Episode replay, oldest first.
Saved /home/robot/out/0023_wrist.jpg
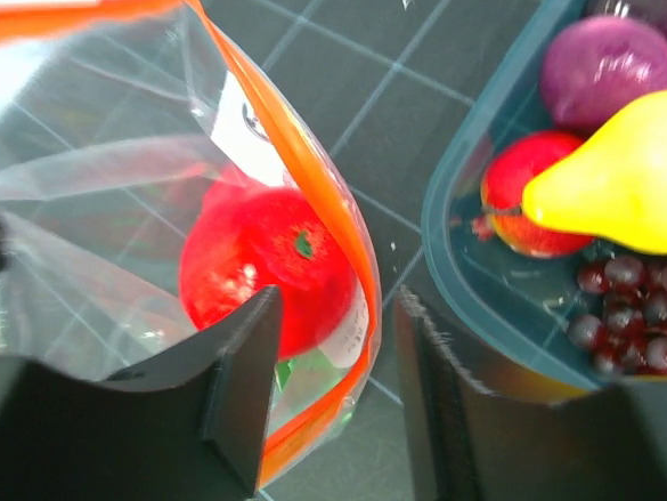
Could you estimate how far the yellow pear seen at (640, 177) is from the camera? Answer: 18.1 centimeters
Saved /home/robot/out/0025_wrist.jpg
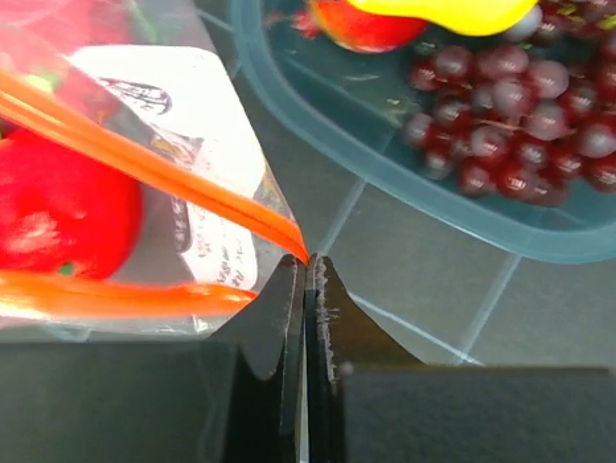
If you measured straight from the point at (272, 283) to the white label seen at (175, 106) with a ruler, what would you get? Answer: 9.0 centimeters
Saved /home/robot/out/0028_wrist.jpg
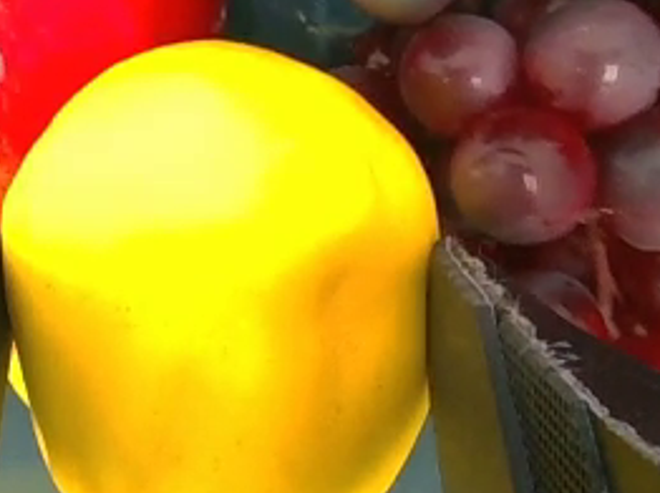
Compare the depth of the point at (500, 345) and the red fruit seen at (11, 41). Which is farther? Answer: the red fruit seen at (11, 41)
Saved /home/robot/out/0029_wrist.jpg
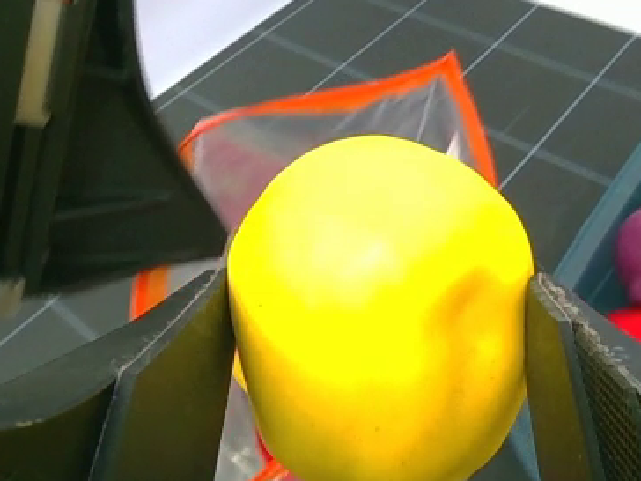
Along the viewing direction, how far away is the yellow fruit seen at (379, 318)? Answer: 12.3 centimeters
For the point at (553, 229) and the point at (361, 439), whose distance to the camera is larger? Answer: the point at (553, 229)
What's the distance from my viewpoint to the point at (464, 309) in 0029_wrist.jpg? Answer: 12.9 centimeters
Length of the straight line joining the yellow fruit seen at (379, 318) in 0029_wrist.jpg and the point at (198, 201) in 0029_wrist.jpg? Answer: 12.0 centimeters
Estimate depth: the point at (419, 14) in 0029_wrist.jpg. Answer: 68.7 centimeters
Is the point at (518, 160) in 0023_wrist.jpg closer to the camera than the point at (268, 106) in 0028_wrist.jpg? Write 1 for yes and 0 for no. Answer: 0
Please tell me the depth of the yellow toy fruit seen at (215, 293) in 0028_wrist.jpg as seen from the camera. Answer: 12.2 centimeters
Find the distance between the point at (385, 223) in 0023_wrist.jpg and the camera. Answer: 33.7 centimeters
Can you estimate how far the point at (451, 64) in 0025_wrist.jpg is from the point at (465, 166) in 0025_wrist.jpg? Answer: 5.7 centimeters
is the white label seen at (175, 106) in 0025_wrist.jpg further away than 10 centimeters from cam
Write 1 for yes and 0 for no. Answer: 1
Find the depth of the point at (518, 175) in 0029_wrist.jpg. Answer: 52.9 centimeters
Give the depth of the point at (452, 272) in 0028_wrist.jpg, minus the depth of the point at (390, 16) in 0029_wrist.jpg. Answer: -55.6 centimeters
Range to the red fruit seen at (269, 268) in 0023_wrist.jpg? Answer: 17.1 centimeters
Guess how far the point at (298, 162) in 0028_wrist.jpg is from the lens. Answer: 12.6 centimeters
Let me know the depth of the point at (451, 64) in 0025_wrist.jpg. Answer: 27.7 centimeters
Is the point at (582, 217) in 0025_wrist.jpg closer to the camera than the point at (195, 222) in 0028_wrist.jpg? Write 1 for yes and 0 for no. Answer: 0
